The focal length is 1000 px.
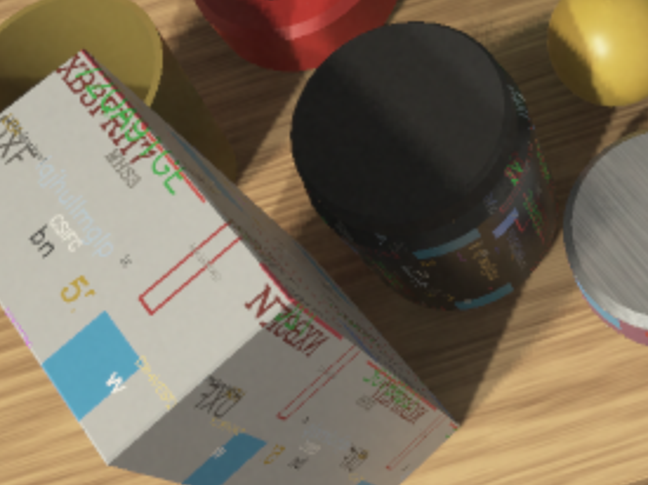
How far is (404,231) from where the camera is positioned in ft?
1.117

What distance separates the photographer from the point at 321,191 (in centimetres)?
34.6

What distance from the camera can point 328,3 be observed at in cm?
45.1

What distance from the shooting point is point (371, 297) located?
43.3cm

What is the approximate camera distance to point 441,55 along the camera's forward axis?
13.72 inches

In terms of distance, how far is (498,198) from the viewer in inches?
13.47

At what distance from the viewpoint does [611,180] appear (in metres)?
0.376

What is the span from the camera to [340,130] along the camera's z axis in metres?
0.352

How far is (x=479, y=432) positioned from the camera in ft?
1.304
